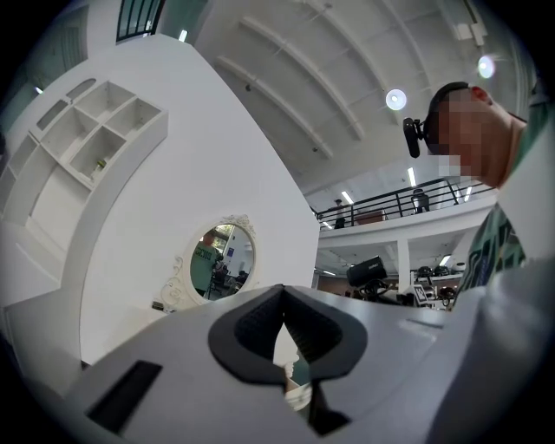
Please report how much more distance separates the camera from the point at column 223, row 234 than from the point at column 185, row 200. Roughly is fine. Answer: ~0.2 m
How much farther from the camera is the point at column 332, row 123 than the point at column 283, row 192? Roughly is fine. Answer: ~2.4 m
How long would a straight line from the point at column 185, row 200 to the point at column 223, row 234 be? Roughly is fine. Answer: ~0.4 m
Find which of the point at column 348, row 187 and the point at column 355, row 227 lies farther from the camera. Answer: the point at column 348, row 187
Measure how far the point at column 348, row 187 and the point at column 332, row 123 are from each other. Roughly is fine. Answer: ~2.6 m
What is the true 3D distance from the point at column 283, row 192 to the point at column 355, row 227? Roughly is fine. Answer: ~2.7 m
